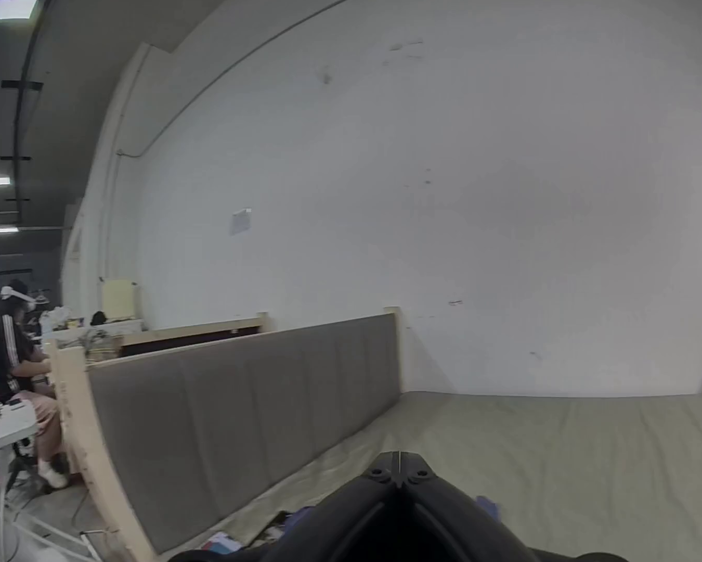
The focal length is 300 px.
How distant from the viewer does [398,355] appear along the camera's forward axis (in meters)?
1.22

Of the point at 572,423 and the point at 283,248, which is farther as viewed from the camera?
the point at 283,248

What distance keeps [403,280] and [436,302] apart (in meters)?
0.19

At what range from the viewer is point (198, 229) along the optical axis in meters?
2.31

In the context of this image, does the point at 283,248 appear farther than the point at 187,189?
No

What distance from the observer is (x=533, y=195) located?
1.02 meters

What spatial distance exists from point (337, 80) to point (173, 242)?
2038 mm

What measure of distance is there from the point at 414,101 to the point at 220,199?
1549 millimetres

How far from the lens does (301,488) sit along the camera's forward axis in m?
0.56

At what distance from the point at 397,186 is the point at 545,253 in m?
0.73

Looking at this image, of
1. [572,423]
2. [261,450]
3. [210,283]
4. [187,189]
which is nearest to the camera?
[261,450]

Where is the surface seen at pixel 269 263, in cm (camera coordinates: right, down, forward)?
(-50.4, -11.5, 179.5)

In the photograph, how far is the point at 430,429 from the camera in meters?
0.82

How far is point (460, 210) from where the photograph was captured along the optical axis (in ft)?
3.91

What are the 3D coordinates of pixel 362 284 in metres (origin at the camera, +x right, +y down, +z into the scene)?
(0.054, 0.018, 1.441)

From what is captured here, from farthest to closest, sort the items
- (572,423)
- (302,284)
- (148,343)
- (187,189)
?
(187,189) → (302,284) → (148,343) → (572,423)

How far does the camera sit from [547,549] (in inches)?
9.91

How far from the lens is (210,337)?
1410 millimetres

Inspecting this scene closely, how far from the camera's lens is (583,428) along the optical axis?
60.7cm

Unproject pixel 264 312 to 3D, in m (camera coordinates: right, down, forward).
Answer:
(-0.542, 0.184, 1.810)

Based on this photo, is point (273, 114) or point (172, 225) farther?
point (172, 225)

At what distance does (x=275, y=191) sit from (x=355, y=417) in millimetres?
1431

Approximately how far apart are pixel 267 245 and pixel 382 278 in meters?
0.82
